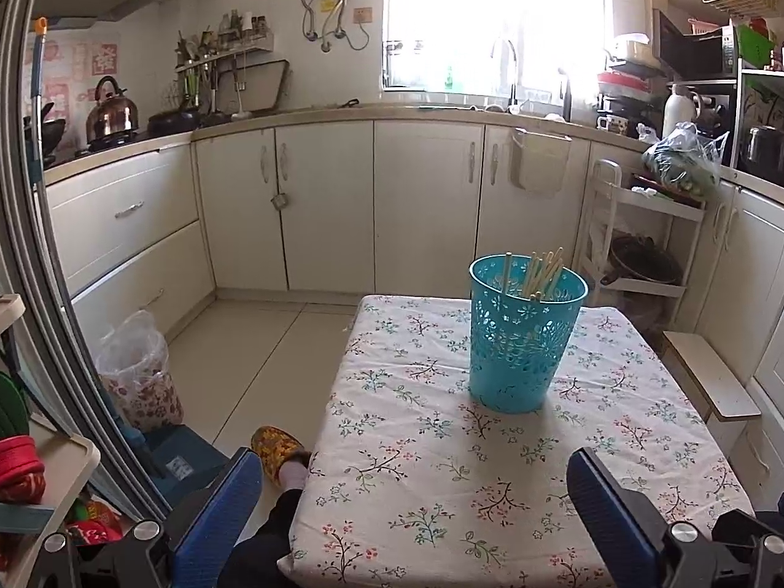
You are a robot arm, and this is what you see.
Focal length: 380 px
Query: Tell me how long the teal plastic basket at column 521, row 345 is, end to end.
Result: 19.2 centimeters
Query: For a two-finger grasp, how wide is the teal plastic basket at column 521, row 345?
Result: 11.2 centimeters
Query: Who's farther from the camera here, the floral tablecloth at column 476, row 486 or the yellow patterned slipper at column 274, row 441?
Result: The yellow patterned slipper
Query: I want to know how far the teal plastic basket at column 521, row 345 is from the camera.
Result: 37.9 centimeters
